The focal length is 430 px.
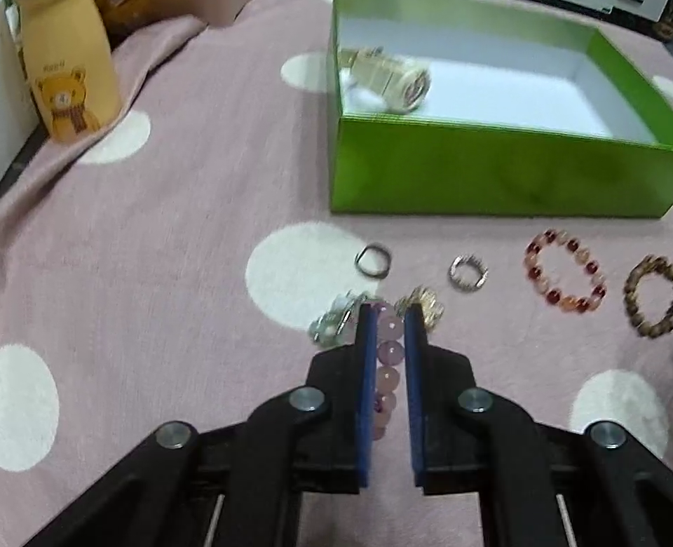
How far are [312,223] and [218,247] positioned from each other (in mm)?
57

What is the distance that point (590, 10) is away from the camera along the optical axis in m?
1.605

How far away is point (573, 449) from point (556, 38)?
1.375 feet

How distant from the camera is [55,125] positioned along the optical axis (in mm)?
264

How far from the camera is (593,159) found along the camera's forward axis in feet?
0.730

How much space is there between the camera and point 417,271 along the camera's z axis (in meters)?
0.242

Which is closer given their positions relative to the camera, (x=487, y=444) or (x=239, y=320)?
(x=487, y=444)

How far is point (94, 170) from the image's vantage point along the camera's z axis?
26.2 centimetres

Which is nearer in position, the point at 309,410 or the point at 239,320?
the point at 309,410

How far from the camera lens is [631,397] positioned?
0.655ft

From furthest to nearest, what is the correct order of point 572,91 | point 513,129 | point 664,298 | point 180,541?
point 572,91 > point 664,298 > point 513,129 > point 180,541

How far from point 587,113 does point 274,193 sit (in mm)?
317

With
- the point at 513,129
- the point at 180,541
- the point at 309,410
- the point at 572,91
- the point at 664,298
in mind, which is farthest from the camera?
the point at 572,91

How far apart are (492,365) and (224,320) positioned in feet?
0.456

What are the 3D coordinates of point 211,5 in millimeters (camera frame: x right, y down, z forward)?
(-136, -264, 363)

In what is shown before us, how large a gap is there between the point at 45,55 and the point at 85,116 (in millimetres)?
59

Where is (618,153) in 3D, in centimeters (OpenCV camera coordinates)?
(17.5, -7.0, 21.9)

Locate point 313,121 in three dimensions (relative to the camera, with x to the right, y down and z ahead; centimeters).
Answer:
(-1.8, -11.2, 30.7)

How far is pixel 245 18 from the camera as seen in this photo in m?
0.398

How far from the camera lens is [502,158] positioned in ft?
0.728

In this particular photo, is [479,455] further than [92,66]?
No

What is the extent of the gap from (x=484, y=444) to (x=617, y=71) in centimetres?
40.2

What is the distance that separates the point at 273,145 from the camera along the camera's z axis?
0.947ft
